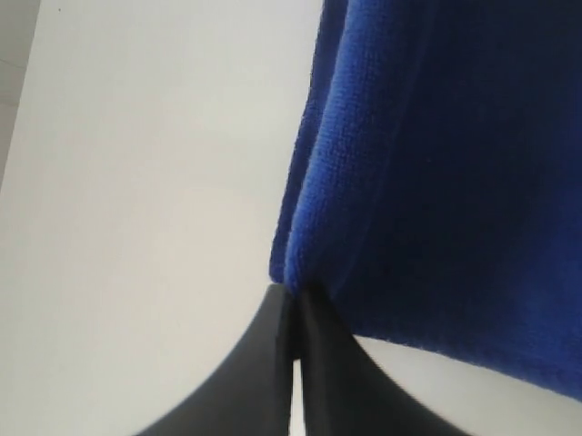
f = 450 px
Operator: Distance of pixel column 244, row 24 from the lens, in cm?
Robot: 26.1
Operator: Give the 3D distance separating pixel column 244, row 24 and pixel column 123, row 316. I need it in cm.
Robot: 20.1
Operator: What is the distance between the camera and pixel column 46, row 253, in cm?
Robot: 38.0
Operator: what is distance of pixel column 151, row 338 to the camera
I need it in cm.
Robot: 27.6
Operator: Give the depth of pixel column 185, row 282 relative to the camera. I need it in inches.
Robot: 10.4
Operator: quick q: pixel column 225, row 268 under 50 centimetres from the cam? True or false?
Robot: true
